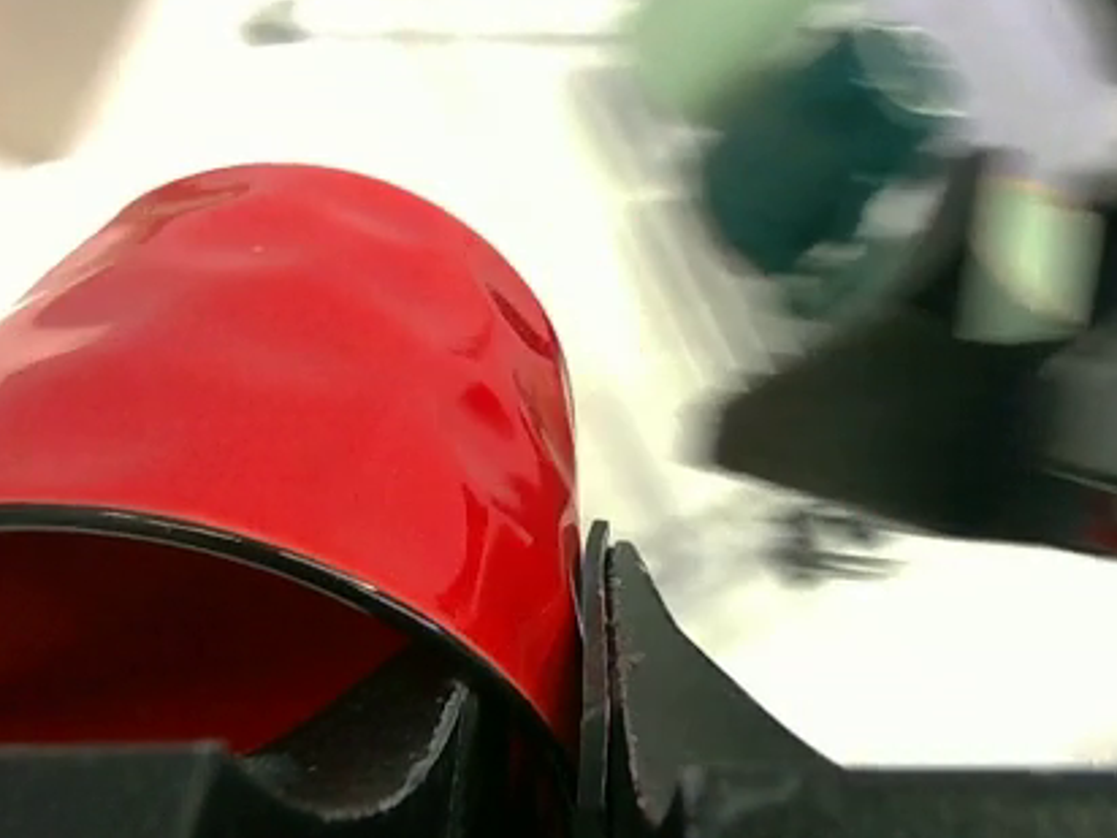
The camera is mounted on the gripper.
Input: length the dark teal cup located at 841,126 please
In inches, please. Round it. Number only.
Output: 5
Input: Is the red mug located at 250,459 nearer the camera than the dark teal cup located at 841,126, or is it the reverse?
Output: red mug
